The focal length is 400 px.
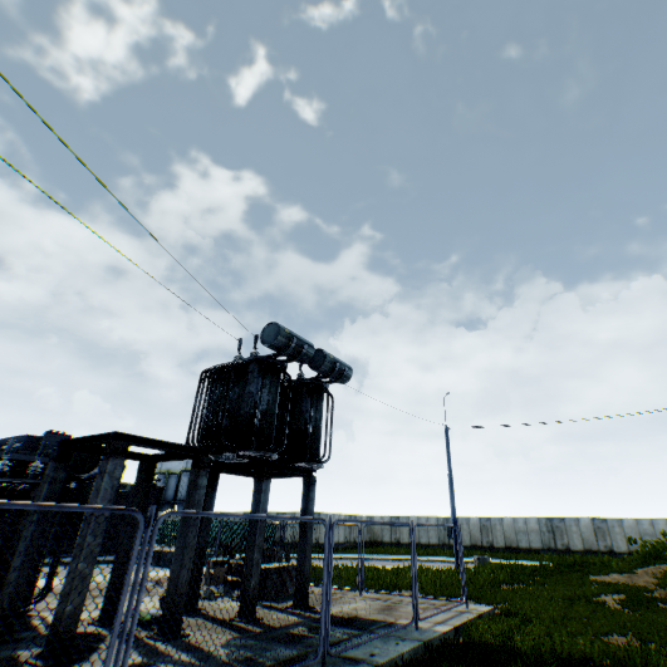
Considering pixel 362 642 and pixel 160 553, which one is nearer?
pixel 362 642

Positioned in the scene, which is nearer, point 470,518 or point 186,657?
point 186,657

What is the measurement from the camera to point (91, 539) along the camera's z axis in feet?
25.8

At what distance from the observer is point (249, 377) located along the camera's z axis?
12610 mm

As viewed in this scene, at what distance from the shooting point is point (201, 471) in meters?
10.0

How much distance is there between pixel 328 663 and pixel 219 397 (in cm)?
705

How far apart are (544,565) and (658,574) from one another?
4.31 meters

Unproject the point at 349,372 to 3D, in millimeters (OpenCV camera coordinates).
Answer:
(647, 1505, 15051)

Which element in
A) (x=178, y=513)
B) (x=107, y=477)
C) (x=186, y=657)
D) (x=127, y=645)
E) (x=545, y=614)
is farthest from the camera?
(x=545, y=614)

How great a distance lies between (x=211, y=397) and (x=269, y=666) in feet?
25.1

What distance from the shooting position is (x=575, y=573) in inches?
655

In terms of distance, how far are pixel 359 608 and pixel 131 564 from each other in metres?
9.49

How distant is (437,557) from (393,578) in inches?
819

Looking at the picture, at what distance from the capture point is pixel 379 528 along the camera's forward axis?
5074 centimetres

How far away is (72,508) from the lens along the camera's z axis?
4.38 metres

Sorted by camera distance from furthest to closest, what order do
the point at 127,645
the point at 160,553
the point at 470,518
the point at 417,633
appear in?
the point at 470,518
the point at 160,553
the point at 417,633
the point at 127,645

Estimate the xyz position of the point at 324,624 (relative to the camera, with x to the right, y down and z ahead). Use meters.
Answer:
(-0.12, 4.95, 7.14)

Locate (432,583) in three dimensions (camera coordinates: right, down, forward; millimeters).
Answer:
(3677, 9191, 15087)

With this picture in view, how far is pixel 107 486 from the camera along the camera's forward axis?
325 inches

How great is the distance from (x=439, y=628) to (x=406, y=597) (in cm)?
479

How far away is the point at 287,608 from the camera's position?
11.9 metres

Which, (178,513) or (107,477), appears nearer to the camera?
(178,513)

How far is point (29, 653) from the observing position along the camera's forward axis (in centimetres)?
763
